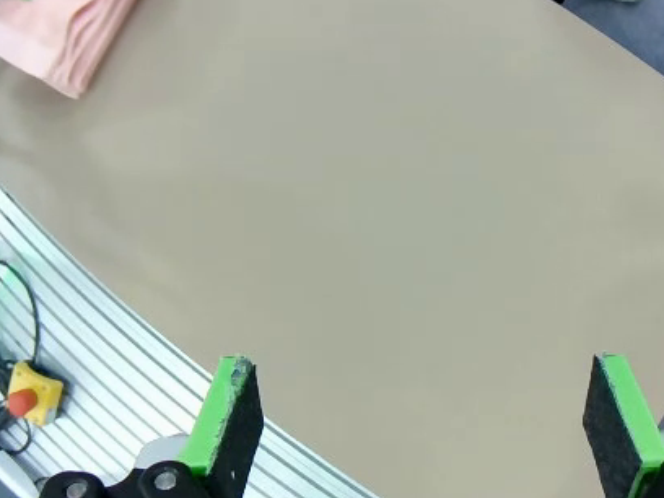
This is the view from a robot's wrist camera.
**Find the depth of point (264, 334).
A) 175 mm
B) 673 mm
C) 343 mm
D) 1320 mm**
B) 673 mm

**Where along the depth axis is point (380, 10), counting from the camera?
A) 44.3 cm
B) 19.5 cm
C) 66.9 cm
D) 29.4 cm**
C) 66.9 cm

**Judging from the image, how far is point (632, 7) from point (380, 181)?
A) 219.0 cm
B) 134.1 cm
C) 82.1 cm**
B) 134.1 cm

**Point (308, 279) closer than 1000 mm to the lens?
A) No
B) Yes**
B) Yes

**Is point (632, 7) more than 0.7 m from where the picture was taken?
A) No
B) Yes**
B) Yes

